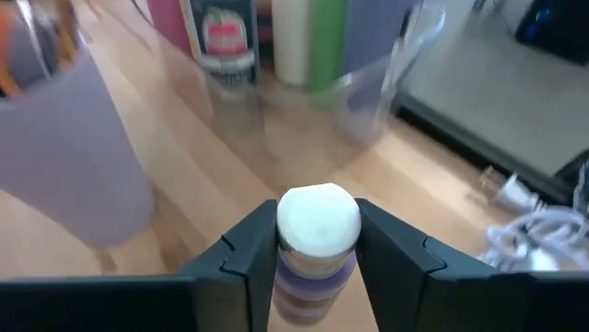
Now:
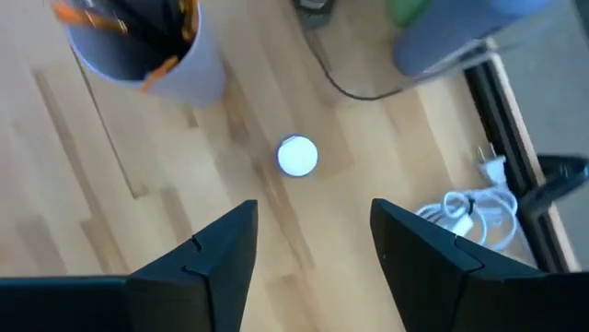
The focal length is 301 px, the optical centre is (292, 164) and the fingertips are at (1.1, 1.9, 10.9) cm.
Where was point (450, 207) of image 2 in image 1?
[510, 248]
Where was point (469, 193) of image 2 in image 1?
[517, 223]
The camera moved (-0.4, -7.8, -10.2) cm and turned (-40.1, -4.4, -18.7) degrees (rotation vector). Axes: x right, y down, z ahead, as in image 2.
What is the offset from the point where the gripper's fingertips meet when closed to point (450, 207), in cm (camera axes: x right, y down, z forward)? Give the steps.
Match in image 1: (510, 248)
Lens distortion: small
With the camera's turn undone = (510, 248) rotated by (40.1, 4.4, 18.7) degrees = (536, 106)
Shift in y = 106 - 207 = -101 px
Pixels from centre = 106 - 164 = -58 px
Depth = (focal length * move down - pixels from centre * move ahead) / shift = (301 * (-7.8) - (-58) * (-10.2)) / (-101) = (-2347.8 - 591.6) / (-101) = -2939.4 / (-101) = 29.1 cm
Right of the camera = (x - centre x) * depth / focal length = (450 - 292) * 29.1 / 301 = 15.3 cm
Down from the camera = (y - centre y) * depth / focal length = (207 - 164) * 29.1 / 301 = 4.2 cm
Offset = (right, down, depth) - fingertips = (15.3, 4.2, 29.1) - (1.1, 1.9, 10.9) = (14.2, 2.3, 18.2) cm
If I closed now, would that point be between the fingertips? no
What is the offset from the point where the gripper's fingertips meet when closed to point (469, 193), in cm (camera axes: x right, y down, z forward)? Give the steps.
Match in image 1: (517, 223)
Lens distortion: small
With the camera's turn undone = (517, 223) rotated by (40.1, 4.4, 18.7) degrees = (564, 85)
Shift in y = 85 - 193 = -108 px
Pixels from centre = 85 - 164 = -79 px
Depth = (focal length * move down - pixels from centre * move ahead) / shift = (301 * (-7.8) - (-79) * (-10.2)) / (-108) = (-2347.8 - 805.8) / (-108) = -3153.6 / (-108) = 29.2 cm
Right of the camera ≈ 17.4 cm
Down from the camera ≈ 2.8 cm
Offset = (right, down, depth) - fingertips = (17.4, 2.8, 29.2) - (1.1, 1.9, 10.9) = (16.3, 0.9, 18.3) cm
If I closed now, would that point be between the fingertips? no
